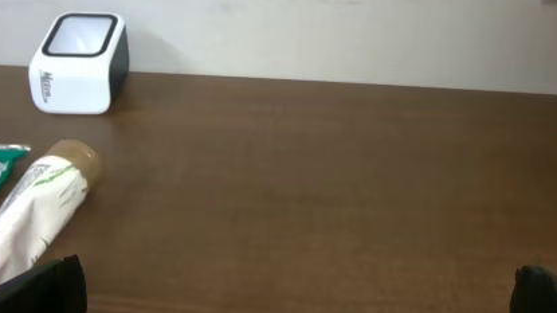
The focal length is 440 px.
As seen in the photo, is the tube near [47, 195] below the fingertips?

No

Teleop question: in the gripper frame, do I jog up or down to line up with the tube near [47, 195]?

Down

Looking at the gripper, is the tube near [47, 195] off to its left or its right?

left

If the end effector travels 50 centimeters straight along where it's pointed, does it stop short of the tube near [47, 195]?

No

